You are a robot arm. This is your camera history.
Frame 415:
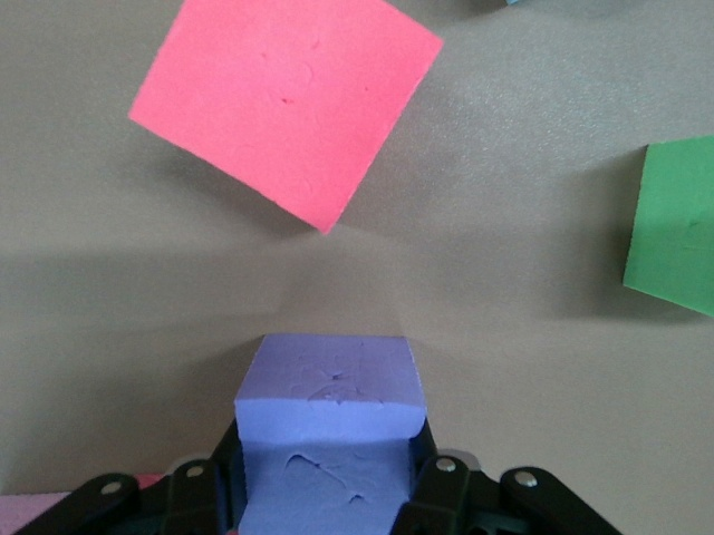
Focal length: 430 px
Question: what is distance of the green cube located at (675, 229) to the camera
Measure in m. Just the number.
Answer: 0.155

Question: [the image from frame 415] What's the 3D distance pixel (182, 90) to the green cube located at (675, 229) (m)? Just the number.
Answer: 0.169

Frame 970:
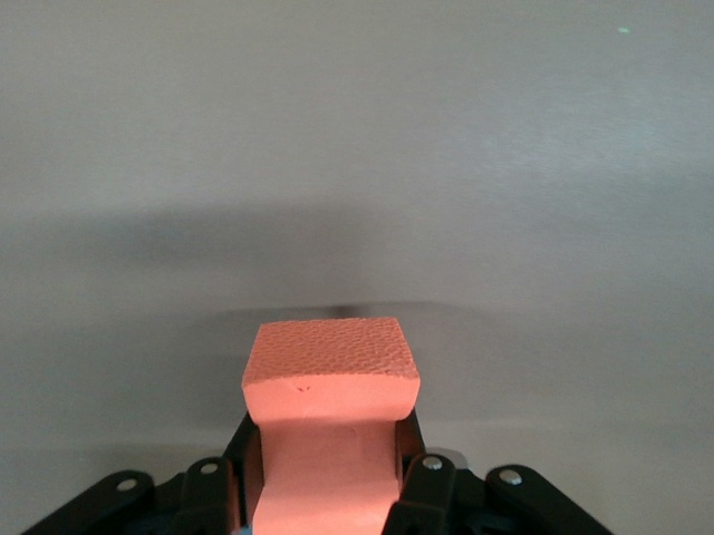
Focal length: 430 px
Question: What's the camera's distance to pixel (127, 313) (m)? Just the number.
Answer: 0.243

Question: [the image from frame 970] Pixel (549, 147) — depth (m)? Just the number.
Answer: 0.216

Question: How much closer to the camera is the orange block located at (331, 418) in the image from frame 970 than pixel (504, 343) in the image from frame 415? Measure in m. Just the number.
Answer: 0.052

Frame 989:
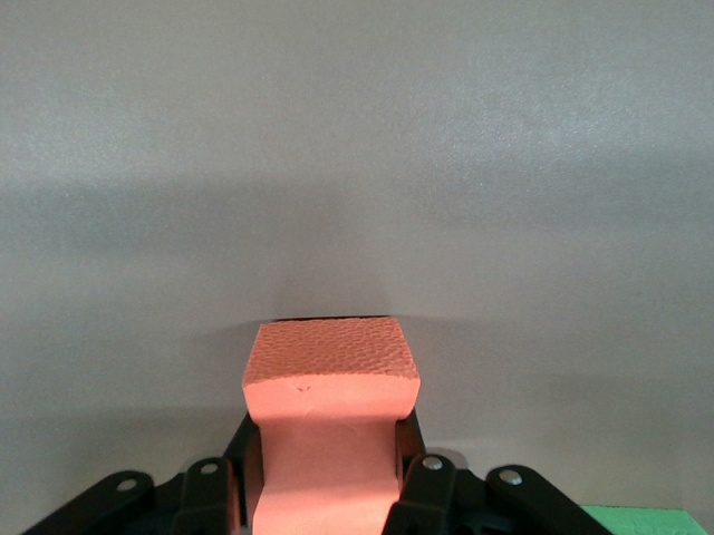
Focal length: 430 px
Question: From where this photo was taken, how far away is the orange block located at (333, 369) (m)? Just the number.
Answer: 0.134

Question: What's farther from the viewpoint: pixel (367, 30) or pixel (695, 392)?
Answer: pixel (695, 392)

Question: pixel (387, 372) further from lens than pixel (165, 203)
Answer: nope

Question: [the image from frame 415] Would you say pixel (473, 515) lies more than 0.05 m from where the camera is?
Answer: yep

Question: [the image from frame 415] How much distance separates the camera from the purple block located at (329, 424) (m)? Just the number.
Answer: 0.128

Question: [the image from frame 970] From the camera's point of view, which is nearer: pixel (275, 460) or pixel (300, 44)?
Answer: pixel (275, 460)

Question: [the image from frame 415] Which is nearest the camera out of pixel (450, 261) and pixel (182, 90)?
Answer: pixel (182, 90)

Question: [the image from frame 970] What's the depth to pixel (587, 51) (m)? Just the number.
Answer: 0.207

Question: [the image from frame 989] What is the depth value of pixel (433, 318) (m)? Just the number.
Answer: 0.201

